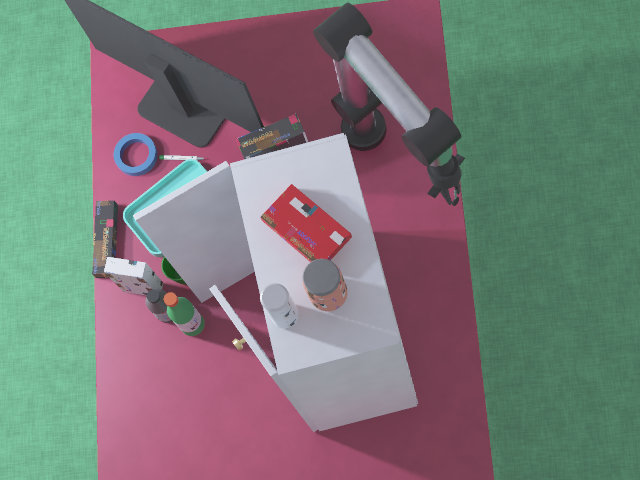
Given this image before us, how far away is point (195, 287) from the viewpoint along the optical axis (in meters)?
3.067

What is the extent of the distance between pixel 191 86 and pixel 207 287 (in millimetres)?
486

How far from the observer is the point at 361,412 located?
2955 millimetres

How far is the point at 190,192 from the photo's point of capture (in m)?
2.613

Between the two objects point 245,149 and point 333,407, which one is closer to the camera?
point 333,407

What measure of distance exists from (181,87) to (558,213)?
54.84 inches

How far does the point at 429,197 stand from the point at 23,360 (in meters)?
1.585

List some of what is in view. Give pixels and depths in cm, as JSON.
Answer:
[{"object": "bottle", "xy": [184, 314], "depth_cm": 301.0}, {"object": "can", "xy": [279, 305], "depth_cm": 236.0}]

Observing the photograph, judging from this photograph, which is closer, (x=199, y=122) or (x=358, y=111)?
(x=358, y=111)

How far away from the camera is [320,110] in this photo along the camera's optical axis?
129.78 inches

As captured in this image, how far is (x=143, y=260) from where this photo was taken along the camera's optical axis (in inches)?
127.22

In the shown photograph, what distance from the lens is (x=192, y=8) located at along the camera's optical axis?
442.1 centimetres

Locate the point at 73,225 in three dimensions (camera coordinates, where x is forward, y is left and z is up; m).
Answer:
(4.229, 0.797, 0.047)

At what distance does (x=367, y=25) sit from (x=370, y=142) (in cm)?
54.0

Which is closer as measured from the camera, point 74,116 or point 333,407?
point 333,407

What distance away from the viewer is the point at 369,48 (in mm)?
2714

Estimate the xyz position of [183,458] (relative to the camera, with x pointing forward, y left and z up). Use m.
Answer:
(3.065, 0.320, -0.512)

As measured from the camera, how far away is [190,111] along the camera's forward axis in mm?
3316
